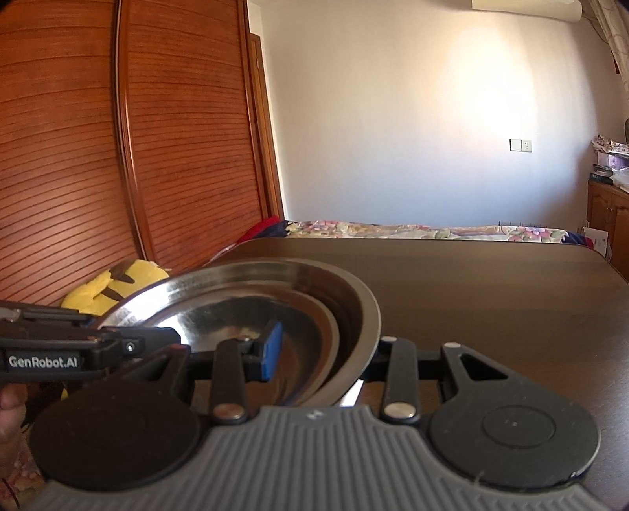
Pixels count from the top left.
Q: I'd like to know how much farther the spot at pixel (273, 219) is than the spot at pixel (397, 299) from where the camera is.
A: approximately 1.142 m
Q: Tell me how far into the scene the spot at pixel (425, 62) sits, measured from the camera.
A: approximately 1.612 m
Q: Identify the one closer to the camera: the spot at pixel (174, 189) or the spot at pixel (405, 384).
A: the spot at pixel (405, 384)
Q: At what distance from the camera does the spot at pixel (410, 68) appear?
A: approximately 1.680 m
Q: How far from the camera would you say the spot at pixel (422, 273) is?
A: approximately 0.356 m
